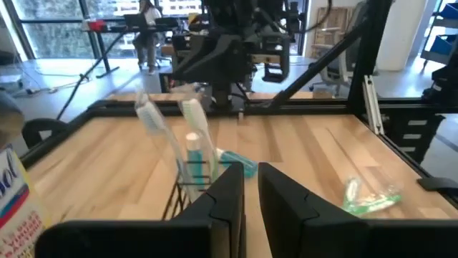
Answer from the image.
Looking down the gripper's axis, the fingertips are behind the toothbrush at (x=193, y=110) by 9.6 cm.
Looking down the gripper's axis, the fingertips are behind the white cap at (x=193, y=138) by 10.2 cm.
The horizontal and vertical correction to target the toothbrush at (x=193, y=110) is 4.2 cm to the left and 0.4 cm up.
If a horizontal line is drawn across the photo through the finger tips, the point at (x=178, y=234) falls below it.
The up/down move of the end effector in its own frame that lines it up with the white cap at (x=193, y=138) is 2.4 cm down.
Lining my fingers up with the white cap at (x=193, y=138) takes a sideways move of 4.5 cm to the left.
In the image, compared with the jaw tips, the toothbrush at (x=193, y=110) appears higher.
